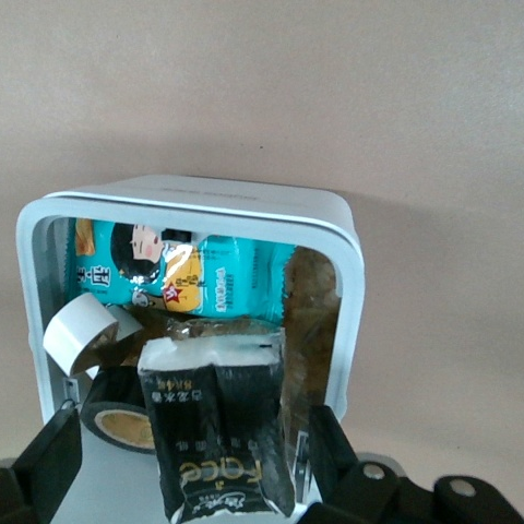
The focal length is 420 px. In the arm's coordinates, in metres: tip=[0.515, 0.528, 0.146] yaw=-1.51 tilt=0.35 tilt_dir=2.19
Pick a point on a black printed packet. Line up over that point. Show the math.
Black printed packet: at (215, 426)
Going straight down, the gripper lands at: (195, 417)
Gap right in the picture ≈ 0.010 m
Gap up in the picture ≈ 0.002 m
Picture right, in the arm's axes = (cos(yaw), sin(yaw)) = (cos(-1.51), sin(-1.51)) = (0.061, -0.998)
Picture up, in the arm's axes = (-sin(yaw), cos(yaw)) = (0.998, 0.061)
Move = gap right × picture right + gap up × picture up = 0.010 × (0.061, -0.998) + 0.002 × (0.998, 0.061) = (0.003, -0.010) m
Target = tip + move = (0.515, 0.528) + (0.003, -0.010) = (0.518, 0.518) m
Distance to move = √(0.003² + (-0.010)²) = 0.010 m
Lined up before the move (within 0.02 m)? 0.010 < 0.02, so yes
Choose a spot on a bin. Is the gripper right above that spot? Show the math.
Bin: at (198, 202)
Going straight down, the gripper lands at: (195, 417)
Gap right in the picture ≈ -0.009 m
Gap up in the picture ≈ 0.078 m
Picture right, in the arm's axes = (cos(yaw), sin(yaw)) = (cos(-1.51), sin(-1.51)) = (0.061, -0.998)
Picture up, in the arm's axes = (-sin(yaw), cos(yaw)) = (0.998, 0.061)
Move = gap right × picture right + gap up × picture up = -0.009 × (0.061, -0.998) + 0.078 × (0.998, 0.061) = (0.077, 0.014) m
Target = tip + move = (0.515, 0.528) + (0.077, 0.014) = (0.592, 0.542) m
Distance to move = √(0.077² + 0.014²) = 0.078 m
Lined up (within 0.02 m)? 0.078 ≥ 0.02, so no
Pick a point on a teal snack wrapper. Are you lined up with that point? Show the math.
Teal snack wrapper: at (182, 273)
Going straight down, the gripper lands at: (195, 417)
Gap right in the picture ≈ -0.019 m
Gap up in the picture ≈ 0.044 m
Picture right, in the arm's axes = (cos(yaw), sin(yaw)) = (cos(-1.51), sin(-1.51)) = (0.061, -0.998)
Picture up, in the arm's axes = (-sin(yaw), cos(yaw)) = (0.998, 0.061)
Move = gap right × picture right + gap up × picture up = -0.019 × (0.061, -0.998) + 0.044 × (0.998, 0.061) = (0.043, 0.022) m
Target = tip + move = (0.515, 0.528) + (0.043, 0.022) = (0.558, 0.550) m
Distance to move = √(0.043² + 0.022²) = 0.048 m
Lined up (within 0.02 m)? 0.048 ≥ 0.02, so no
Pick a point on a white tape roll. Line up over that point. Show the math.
White tape roll: at (80, 334)
Going straight down, the gripper lands at: (195, 417)
Gap right in the picture ≈ -0.056 m
Gap up in the picture ≈ 0.023 m
Picture right, in the arm's axes = (cos(yaw), sin(yaw)) = (cos(-1.51), sin(-1.51)) = (0.061, -0.998)
Picture up, in the arm's axes = (-sin(yaw), cos(yaw)) = (0.998, 0.061)
Move = gap right × picture right + gap up × picture up = -0.056 × (0.061, -0.998) + 0.023 × (0.998, 0.061) = (0.020, 0.057) m
Target = tip + move = (0.515, 0.528) + (0.020, 0.057) = (0.535, 0.585) m
Distance to move = √(0.020² + 0.057²) = 0.060 m
Lined up before the move (within 0.02 m)? 0.060 ≥ 0.02, so no
